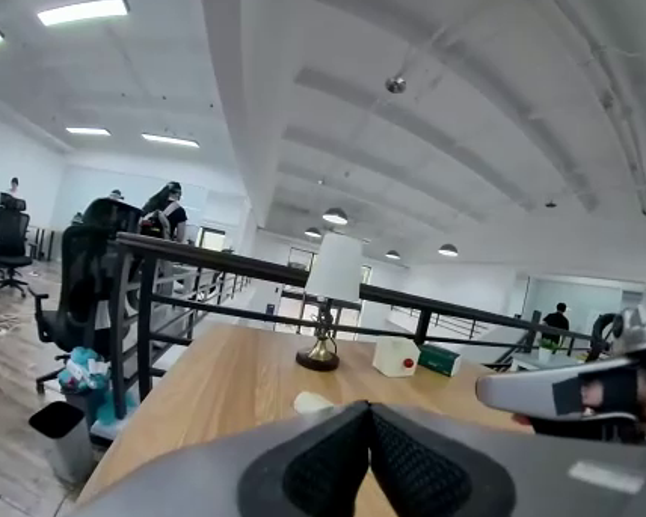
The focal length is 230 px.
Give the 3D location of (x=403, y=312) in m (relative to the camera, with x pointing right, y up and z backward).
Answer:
(2.366, -1.585, -6.268)

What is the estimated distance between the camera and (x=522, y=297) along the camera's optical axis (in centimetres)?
452.5

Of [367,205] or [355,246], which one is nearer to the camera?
[355,246]

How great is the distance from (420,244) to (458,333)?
275.6cm

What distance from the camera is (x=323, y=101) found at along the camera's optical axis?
3.36m

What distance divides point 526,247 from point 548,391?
5837 millimetres

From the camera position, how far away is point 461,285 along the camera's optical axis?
5150mm

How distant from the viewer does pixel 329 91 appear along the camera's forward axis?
3.09m

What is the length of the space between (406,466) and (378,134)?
4399mm

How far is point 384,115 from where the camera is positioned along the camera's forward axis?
3141 mm

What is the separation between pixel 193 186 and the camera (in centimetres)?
531.5

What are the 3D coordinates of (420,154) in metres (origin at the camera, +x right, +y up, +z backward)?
(1.715, 1.966, -3.825)

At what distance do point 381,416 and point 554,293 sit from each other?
6767 mm

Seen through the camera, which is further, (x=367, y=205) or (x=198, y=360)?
(x=367, y=205)

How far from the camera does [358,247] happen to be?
637 mm

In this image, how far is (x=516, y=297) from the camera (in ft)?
15.13

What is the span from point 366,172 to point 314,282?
4.72 metres

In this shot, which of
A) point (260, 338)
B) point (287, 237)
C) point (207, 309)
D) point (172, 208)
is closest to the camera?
point (260, 338)

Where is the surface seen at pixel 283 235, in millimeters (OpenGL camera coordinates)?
(-1129, 645, -6516)

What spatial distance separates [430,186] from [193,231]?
540.0 cm

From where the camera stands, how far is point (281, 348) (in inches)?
27.40

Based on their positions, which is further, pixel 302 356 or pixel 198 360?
pixel 302 356

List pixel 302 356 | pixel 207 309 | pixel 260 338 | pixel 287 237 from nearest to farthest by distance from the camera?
pixel 302 356
pixel 260 338
pixel 207 309
pixel 287 237
